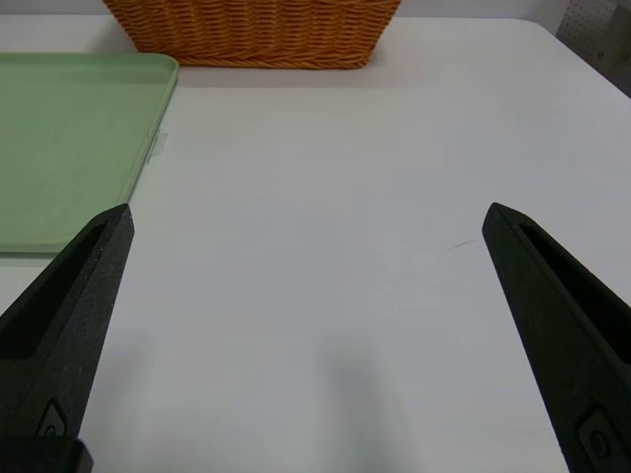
Figure out whether the spot at 447,343 or the green tray located at 20,158 is nearer the camera.
Answer:
The spot at 447,343
How far away from the viewer does the spot at 129,351 sit?
Answer:
21cm
Camera-to-spot at 99,388 range?
Answer:
19cm
